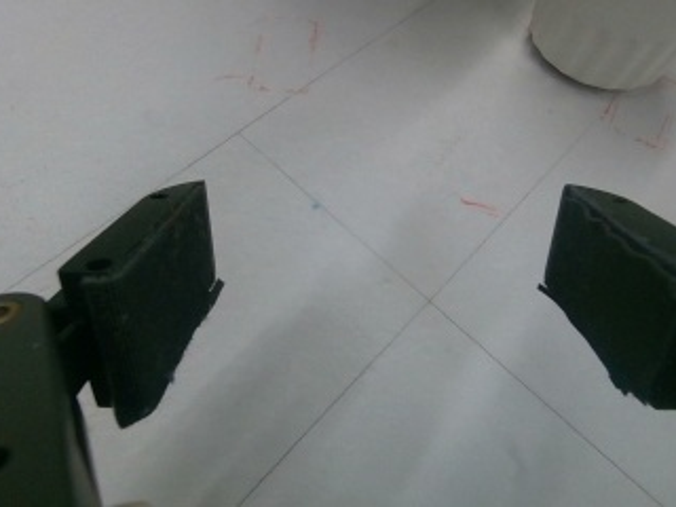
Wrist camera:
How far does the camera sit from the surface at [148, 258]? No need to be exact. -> 3 in.
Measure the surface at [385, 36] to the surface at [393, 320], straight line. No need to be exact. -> 5 in.
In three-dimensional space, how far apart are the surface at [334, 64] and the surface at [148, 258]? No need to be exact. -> 6 in.
